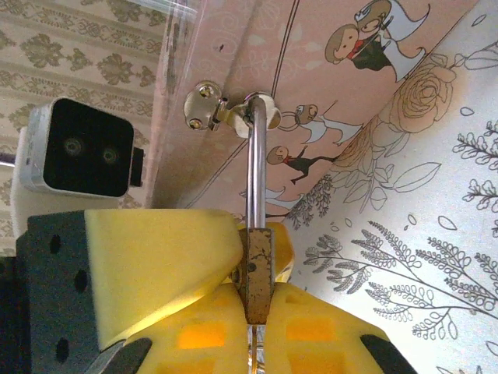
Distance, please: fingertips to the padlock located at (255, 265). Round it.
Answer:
2 centimetres
